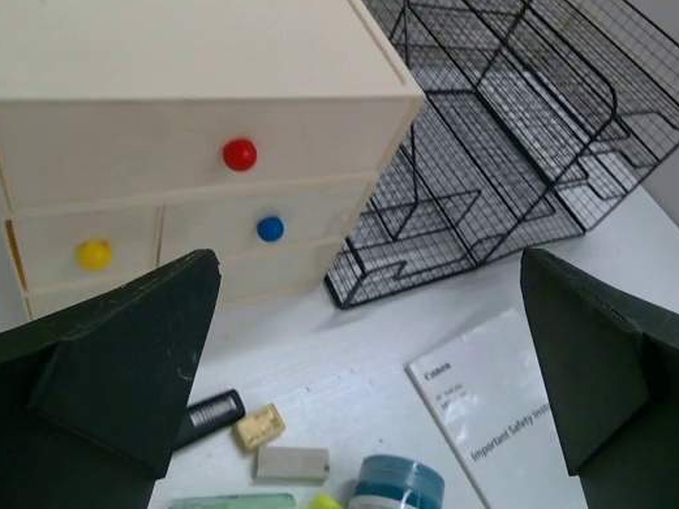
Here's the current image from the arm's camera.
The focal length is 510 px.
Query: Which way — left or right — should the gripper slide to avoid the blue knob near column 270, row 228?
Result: right
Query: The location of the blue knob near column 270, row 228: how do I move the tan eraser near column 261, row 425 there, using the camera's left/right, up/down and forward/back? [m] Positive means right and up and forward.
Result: +0.012, +0.149, -0.022
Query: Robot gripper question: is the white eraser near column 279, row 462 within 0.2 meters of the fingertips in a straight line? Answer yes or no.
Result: no
